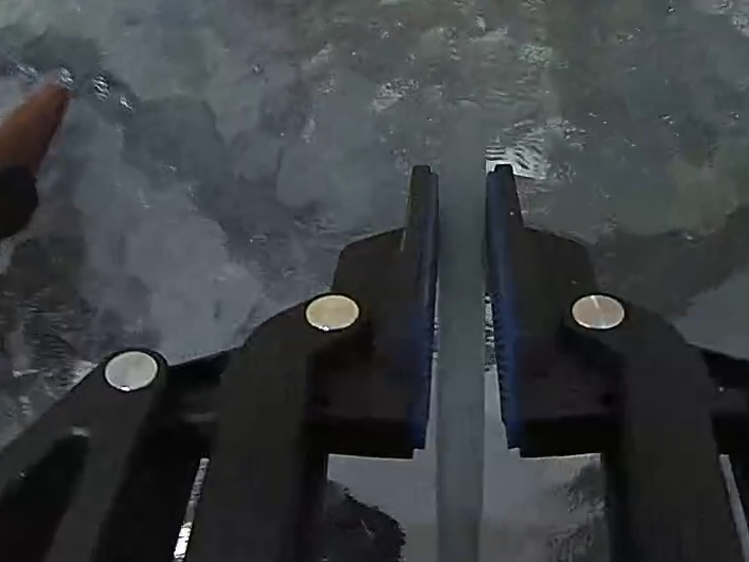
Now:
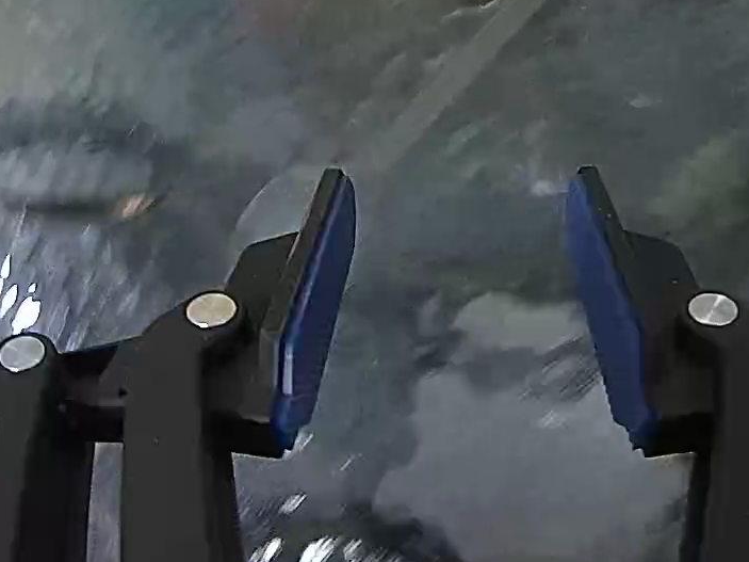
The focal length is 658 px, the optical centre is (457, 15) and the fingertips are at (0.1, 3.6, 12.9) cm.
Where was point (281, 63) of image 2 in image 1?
[286, 19]
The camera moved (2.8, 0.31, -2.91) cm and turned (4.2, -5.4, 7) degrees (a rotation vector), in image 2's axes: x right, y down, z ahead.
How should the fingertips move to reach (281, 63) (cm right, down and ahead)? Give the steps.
Same point in image 1: (286, 19)
Lens distortion: small
Without the rotation = (286, 19) rotated by (-4.2, 5.4, -7) degrees = (355, 83)
Shift in x = 355 - 281 = 74 px
Pixels from centre = 355 - 457 = -102 px
Depth = (focal length * move right - pixels from centre * move ahead) / shift = (658 * 2.8 - (-102) * (-2.91)) / 74 = (1842.4 - 296.82) / 74 = 1545.58 / 74 = 20.9 cm
Right of the camera ~ -5.7 cm
Down from the camera ~ 1.6 cm
Offset = (right, down, depth) - fingertips = (-5.7, 1.6, 20.9) - (0.1, 3.6, 12.9) = (-5.8, -2.0, 8.0) cm
Between the fingers? no
